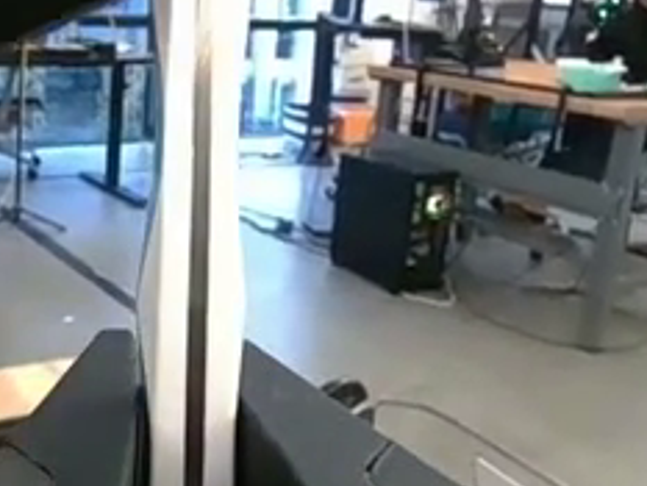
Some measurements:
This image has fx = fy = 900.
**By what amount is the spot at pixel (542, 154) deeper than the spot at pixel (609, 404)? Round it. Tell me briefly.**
0.7 m more distance.

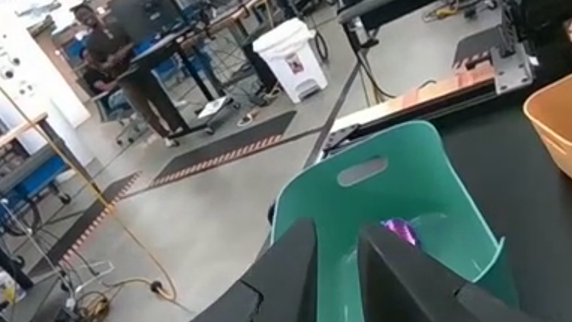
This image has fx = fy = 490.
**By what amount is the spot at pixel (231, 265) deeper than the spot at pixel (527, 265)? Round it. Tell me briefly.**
2.1 m more distance.

